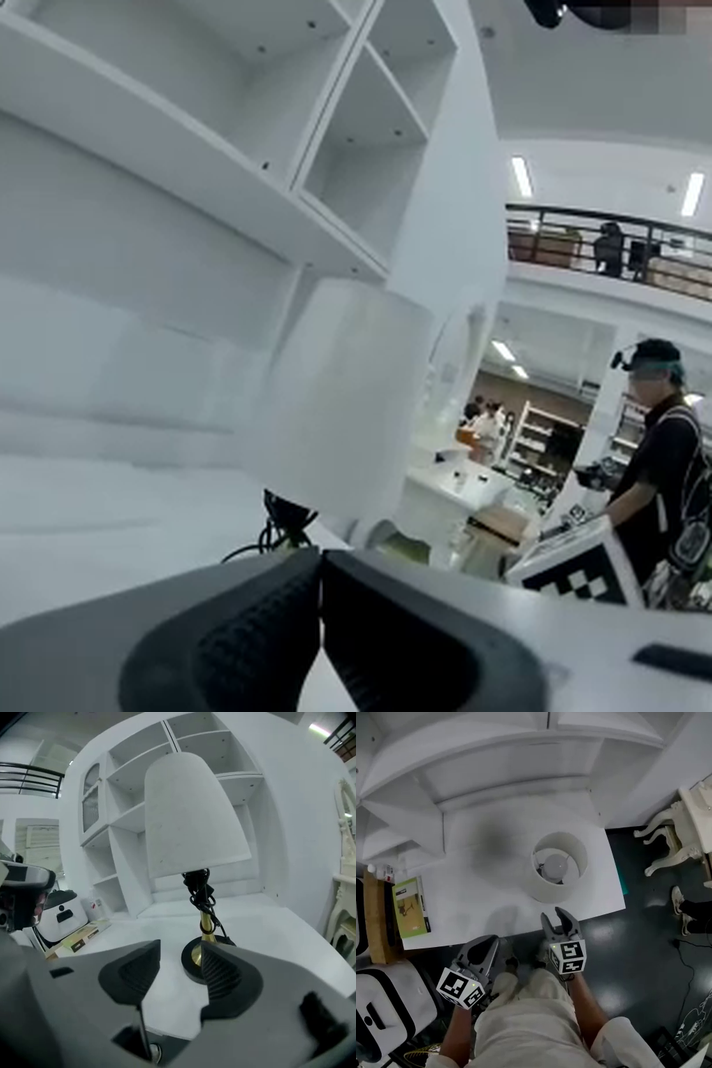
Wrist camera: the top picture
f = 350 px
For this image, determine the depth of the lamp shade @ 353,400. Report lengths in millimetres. Somewhere near 254 mm.
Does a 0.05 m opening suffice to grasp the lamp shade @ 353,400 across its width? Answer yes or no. no
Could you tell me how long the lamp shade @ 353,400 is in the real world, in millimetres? It measures roughly 172 mm.
